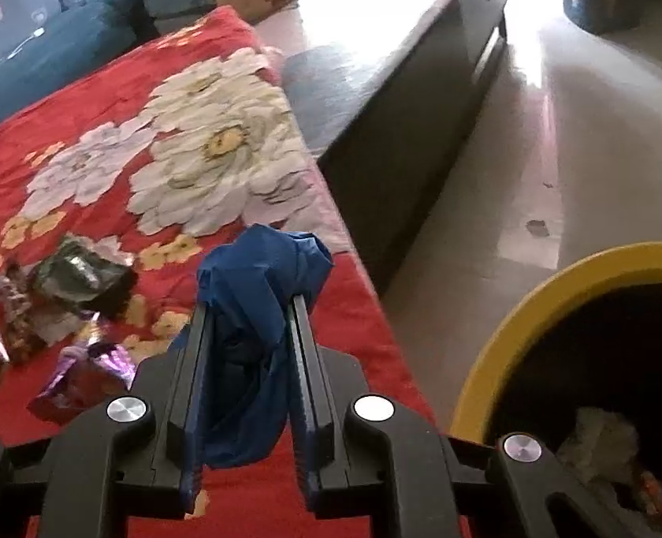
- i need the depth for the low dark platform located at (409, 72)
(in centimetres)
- 77.4 cm
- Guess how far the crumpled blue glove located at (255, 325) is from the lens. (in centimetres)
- 10.8 cm
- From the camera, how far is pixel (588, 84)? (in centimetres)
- 124.0 cm
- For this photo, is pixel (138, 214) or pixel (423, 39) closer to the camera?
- pixel (138, 214)
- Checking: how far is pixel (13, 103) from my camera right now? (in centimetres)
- 159.3 cm
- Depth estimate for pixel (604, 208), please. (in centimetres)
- 95.8 cm
